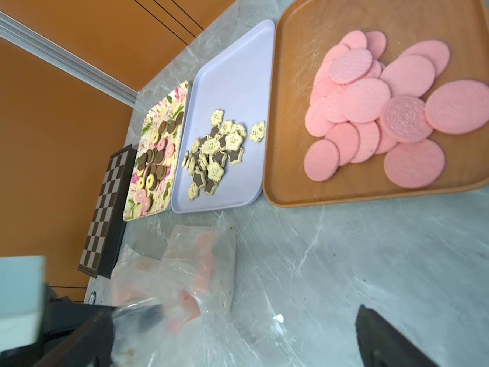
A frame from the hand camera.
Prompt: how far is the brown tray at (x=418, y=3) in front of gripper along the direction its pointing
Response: 9.6 inches

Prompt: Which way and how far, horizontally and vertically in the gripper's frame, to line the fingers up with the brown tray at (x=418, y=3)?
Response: right 7.4 inches; up 5.0 inches

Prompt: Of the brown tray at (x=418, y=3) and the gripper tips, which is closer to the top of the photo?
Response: the brown tray at (x=418, y=3)

